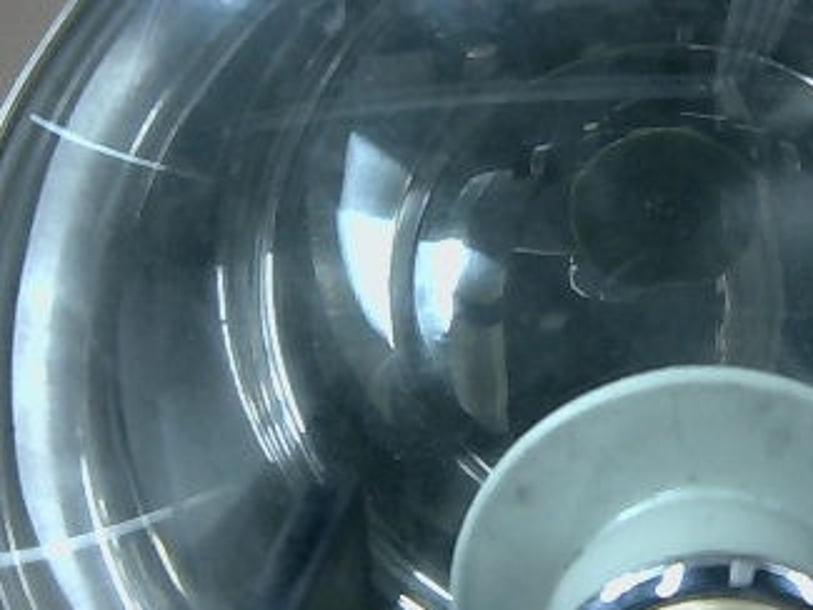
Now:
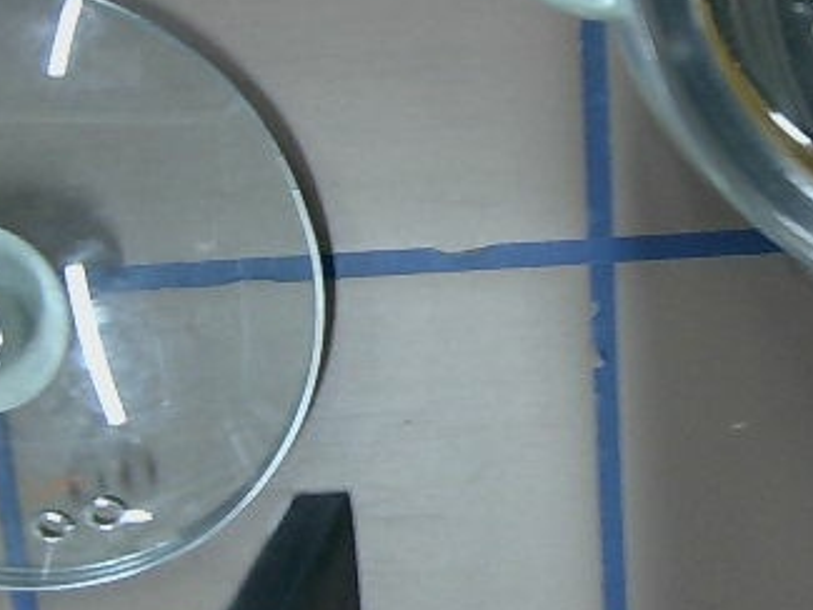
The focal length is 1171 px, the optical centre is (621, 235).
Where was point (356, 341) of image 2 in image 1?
out of view
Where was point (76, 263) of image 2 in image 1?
out of view
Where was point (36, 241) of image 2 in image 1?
out of view
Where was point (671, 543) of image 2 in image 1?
out of view
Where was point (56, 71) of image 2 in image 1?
out of view
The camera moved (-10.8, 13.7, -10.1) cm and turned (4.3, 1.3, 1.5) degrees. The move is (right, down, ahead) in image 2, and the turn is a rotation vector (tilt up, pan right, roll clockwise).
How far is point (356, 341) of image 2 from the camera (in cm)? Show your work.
Match in image 1: out of view, so can't triangulate
Depth by eye ≈ 44.4 cm
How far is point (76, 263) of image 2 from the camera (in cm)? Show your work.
Match in image 1: out of view, so can't triangulate
Depth by eye ≈ 43.6 cm
